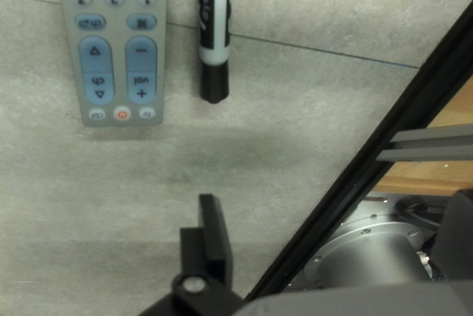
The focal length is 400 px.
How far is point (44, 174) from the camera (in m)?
0.285
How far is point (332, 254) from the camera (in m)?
0.403
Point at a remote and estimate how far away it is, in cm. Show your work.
Pixel: (119, 64)
Opposite edges: (72, 62), (164, 62)
Size in pixels = 164 - 72 = 92 px
Actual size: about 4.6 cm
Distance from the camera = focal length * actual size / size in pixels = 400 * 4.6 / 92 = 20.0 cm
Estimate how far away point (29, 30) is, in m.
0.205
